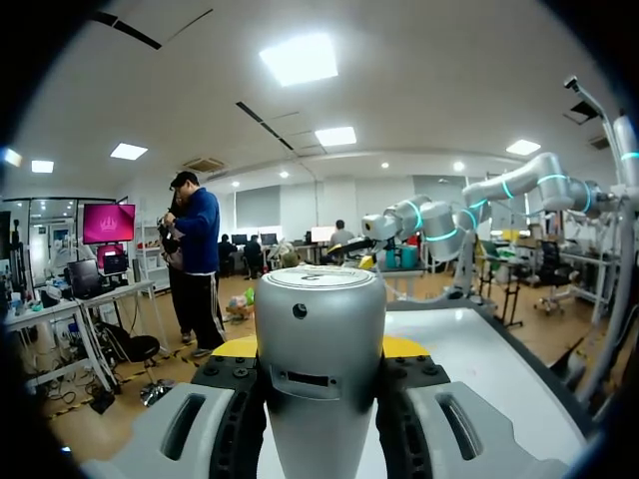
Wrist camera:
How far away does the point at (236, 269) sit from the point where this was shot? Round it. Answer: 551 cm
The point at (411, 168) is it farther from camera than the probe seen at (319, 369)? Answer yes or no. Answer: Yes
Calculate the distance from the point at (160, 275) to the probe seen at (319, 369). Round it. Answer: 497 cm
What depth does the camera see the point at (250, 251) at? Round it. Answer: 514 cm
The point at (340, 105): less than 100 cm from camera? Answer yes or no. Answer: No
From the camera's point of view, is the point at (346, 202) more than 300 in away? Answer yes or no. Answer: No
